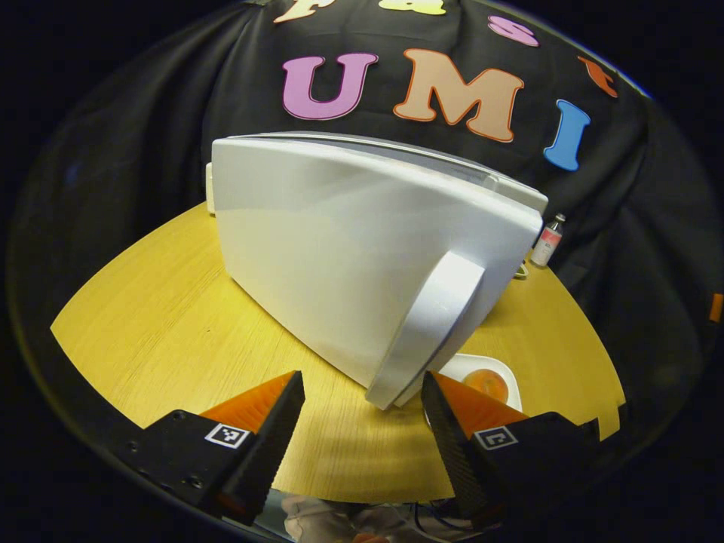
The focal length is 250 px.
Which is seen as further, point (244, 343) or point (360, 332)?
point (244, 343)

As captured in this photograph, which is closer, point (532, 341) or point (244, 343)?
point (244, 343)

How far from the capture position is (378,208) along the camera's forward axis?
12.4 centimetres

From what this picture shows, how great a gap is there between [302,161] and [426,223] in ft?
0.306

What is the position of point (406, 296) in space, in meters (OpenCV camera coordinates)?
(0.027, 0.017, 0.140)

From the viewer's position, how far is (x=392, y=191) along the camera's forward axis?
0.114 metres

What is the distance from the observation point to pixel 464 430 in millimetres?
74

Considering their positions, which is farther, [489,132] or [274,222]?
[489,132]

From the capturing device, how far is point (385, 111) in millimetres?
527

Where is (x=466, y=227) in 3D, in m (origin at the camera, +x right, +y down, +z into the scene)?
(0.047, -0.023, 0.101)

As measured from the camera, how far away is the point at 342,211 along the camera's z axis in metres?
0.140

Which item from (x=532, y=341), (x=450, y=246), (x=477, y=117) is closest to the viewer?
(x=450, y=246)

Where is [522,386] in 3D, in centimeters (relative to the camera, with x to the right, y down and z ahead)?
(22.6, 18.4, 24.8)

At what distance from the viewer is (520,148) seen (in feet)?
1.598

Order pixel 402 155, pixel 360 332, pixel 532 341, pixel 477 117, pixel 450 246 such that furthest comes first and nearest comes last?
pixel 477 117, pixel 532 341, pixel 402 155, pixel 360 332, pixel 450 246

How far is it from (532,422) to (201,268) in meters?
0.483

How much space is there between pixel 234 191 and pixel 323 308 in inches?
6.54

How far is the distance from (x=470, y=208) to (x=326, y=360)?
234 millimetres

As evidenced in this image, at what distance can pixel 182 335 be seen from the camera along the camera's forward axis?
24.7cm

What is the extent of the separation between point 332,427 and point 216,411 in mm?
158

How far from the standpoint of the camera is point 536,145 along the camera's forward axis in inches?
18.26

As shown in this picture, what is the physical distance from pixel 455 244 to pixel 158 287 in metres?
0.438

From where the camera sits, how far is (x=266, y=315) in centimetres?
31.4
